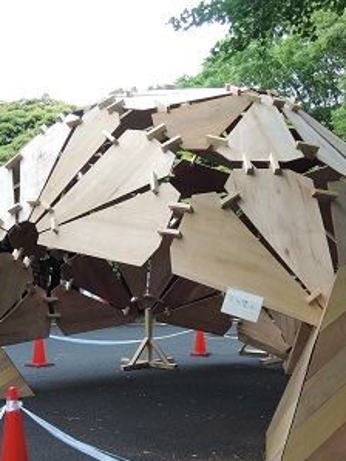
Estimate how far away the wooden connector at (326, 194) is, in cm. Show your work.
Endpoints: (312, 192), (337, 196)
Actual size ≈ 23.5 cm
Apparent size = √((337 − 312)² + (196 − 192)²) = 25 px
Focal length ≈ 630 px
Distance = focal length × actual size / apparent size = 630 × 23.5 / 25 = 592.2 cm
